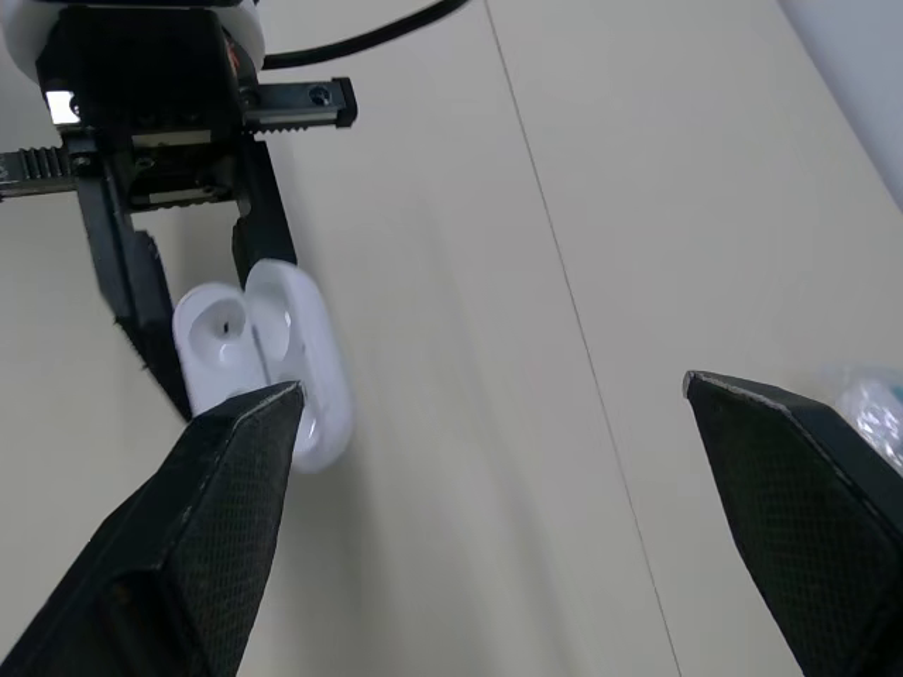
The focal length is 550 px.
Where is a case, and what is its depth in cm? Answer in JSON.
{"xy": [267, 360], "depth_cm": 12.8}
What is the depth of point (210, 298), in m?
0.129
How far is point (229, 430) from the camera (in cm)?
7.3
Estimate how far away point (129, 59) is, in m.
0.129
